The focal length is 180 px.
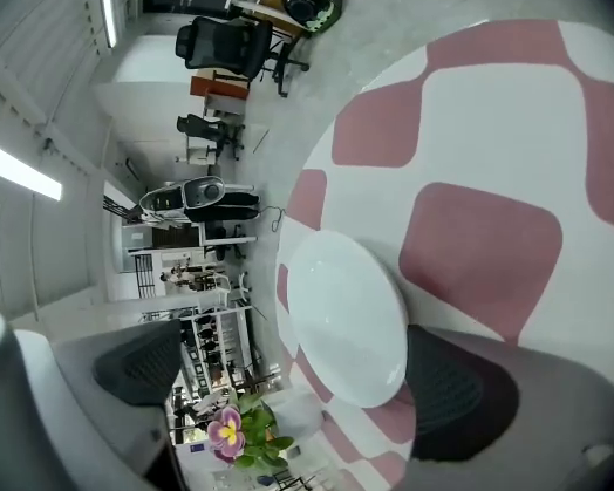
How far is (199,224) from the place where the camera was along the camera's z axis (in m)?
2.080

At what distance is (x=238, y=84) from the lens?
7.099ft

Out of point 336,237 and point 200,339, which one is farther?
point 200,339

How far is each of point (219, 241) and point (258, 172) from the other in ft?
3.353

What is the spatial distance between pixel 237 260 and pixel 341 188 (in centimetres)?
347.0

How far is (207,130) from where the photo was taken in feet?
7.400

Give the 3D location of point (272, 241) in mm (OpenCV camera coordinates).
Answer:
(-379, -39, 1922)

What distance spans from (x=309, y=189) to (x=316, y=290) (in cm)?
10.4

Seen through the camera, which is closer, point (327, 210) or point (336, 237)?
point (336, 237)

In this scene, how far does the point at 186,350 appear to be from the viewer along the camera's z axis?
7.935 ft

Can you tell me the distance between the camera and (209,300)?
2608 mm

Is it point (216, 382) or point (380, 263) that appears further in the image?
point (216, 382)

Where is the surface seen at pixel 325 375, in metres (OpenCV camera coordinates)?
(0.021, 0.136, 0.164)

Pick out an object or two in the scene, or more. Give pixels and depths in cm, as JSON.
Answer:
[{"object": "plate", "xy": [345, 320], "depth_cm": 14.1}]

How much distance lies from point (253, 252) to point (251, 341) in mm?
1939

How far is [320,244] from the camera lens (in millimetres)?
154

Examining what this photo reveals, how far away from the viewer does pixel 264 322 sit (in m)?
2.412

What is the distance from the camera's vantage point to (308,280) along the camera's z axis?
0.180 m
